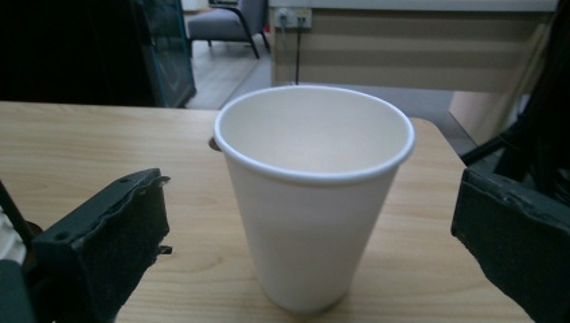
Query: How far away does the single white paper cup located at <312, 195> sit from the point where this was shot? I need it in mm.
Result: 104 mm
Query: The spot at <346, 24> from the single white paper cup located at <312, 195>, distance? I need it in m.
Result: 1.446 m
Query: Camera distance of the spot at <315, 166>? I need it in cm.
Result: 18.6 cm
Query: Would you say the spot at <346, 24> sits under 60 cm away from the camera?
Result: No
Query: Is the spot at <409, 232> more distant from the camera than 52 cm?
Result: No
